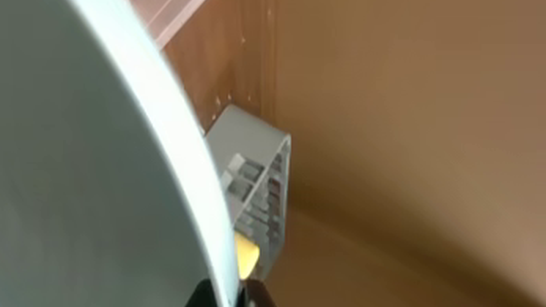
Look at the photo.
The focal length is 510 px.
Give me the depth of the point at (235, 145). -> roughly 27.7 inches
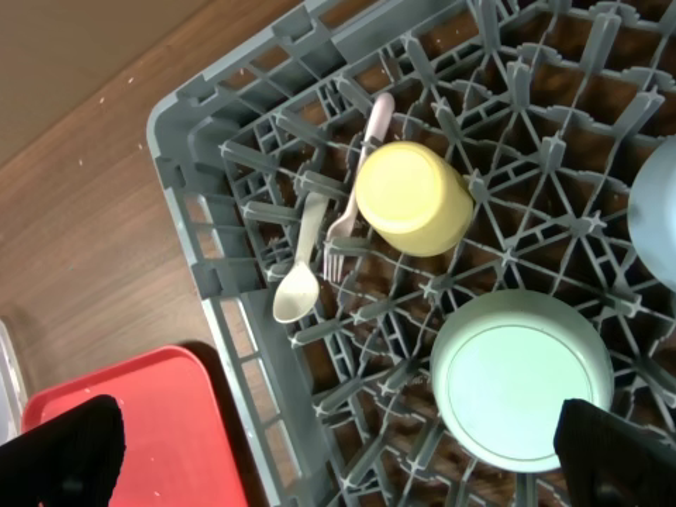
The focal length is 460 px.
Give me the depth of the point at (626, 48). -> roughly 12.9 inches
